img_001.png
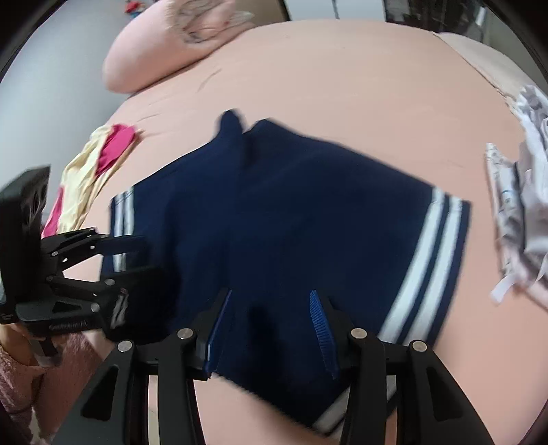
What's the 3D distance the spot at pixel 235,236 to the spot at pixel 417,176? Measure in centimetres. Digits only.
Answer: 21.2
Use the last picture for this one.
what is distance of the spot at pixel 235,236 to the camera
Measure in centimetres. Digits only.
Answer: 20.3
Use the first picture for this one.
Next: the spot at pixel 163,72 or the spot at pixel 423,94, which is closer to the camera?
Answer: spot at pixel 423,94
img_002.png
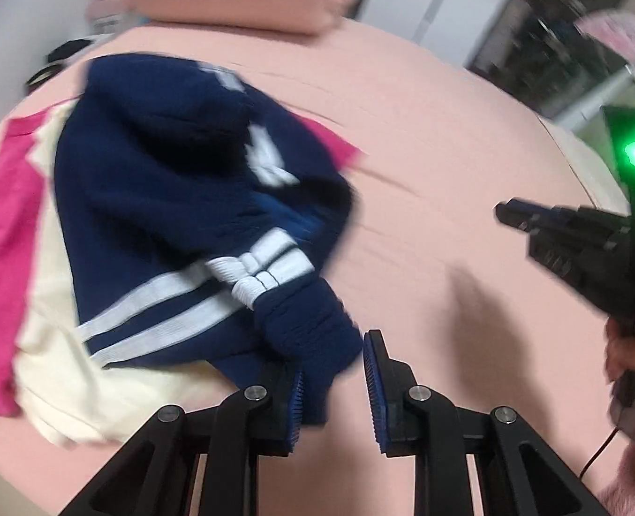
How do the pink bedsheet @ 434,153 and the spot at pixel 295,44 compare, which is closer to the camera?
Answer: pink bedsheet @ 434,153
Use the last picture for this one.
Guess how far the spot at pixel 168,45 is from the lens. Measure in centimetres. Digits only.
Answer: 44.5
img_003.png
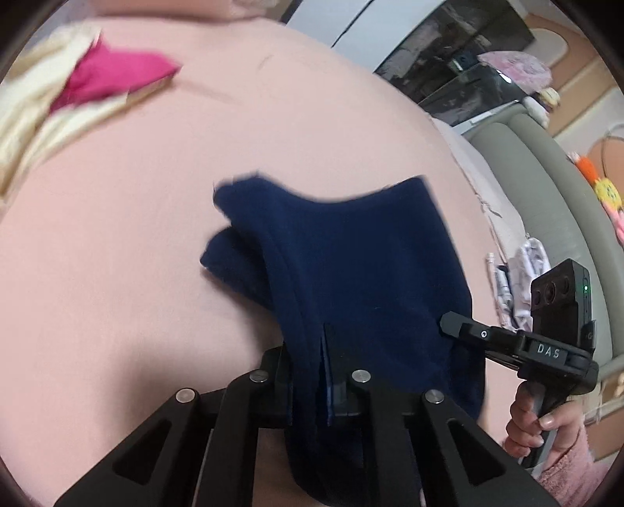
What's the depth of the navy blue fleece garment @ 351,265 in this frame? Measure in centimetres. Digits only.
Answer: 17.8
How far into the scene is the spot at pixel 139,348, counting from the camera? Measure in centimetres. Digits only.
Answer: 11.0
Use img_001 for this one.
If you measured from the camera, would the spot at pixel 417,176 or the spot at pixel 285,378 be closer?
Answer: spot at pixel 285,378
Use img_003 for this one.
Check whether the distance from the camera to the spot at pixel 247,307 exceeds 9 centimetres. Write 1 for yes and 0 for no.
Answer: 1
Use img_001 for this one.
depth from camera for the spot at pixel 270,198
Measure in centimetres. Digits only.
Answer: 21.1
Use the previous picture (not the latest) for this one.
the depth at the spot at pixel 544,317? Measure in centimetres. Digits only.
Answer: 29.2
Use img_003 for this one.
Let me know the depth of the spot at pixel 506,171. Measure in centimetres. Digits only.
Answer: 96.8
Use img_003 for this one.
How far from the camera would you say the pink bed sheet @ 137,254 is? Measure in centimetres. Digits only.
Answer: 13.0
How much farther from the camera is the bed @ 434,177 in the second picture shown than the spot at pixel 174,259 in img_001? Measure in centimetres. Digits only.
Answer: 18.1
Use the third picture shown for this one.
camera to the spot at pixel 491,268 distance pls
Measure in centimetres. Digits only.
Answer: 47.3
